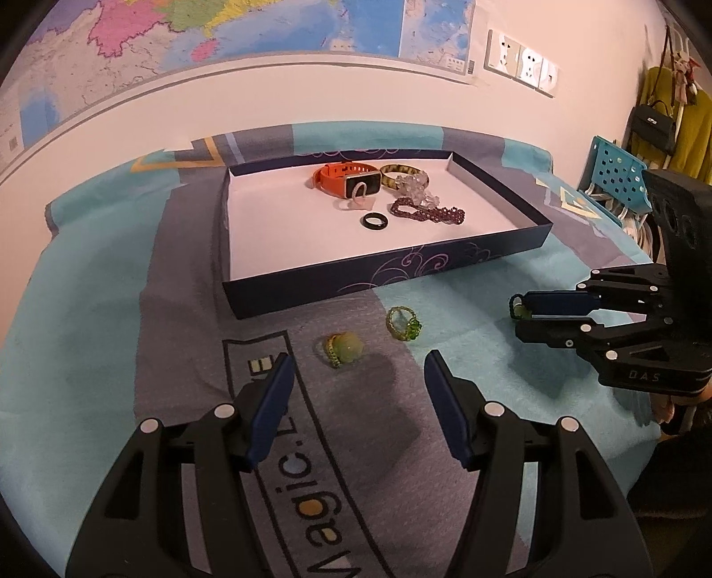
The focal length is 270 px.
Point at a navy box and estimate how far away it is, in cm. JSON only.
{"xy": [387, 274], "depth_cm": 17.8}
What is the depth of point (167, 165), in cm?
27.9
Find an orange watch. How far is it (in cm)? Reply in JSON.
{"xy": [345, 177], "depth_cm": 24.7}
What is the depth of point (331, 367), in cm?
14.3
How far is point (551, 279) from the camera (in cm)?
21.1
